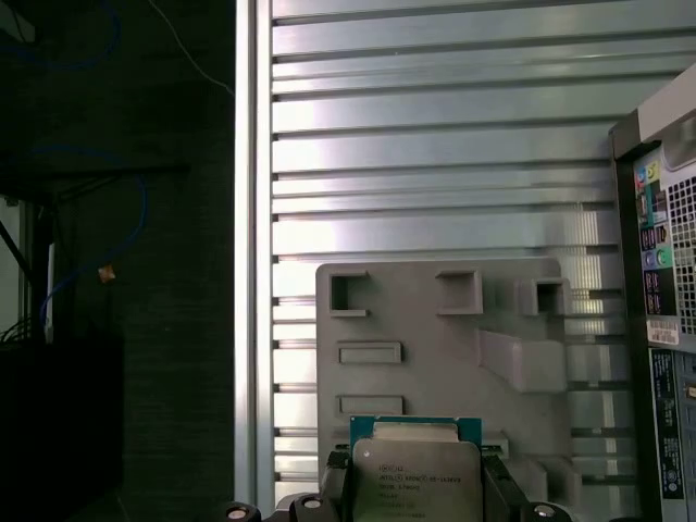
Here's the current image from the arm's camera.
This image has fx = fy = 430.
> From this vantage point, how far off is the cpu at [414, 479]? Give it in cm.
It's roughly 15.1 centimetres from the lens.
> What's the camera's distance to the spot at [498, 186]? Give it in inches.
15.5 inches from the camera.
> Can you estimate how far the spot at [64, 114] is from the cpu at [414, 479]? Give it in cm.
The distance is about 170.0 centimetres.
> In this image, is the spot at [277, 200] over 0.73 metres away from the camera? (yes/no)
No.
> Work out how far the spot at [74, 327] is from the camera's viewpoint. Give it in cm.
Roughly 136.0 centimetres.
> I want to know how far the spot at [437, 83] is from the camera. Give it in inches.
15.8 inches or so.
